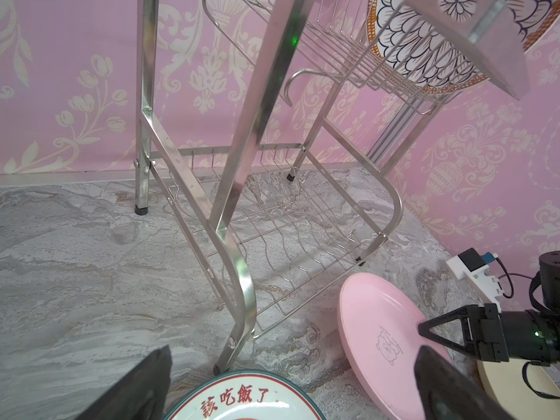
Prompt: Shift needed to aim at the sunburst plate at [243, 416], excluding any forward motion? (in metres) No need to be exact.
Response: Left 0.05 meters, down 0.20 meters.

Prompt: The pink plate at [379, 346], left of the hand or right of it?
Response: Right.

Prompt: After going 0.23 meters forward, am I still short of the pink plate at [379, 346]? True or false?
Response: False.

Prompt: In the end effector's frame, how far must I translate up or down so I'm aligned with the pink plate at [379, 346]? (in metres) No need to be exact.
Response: Down 0.22 meters.

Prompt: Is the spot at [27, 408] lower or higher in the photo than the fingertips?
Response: Lower.

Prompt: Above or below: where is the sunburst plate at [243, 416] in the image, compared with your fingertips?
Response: Below.

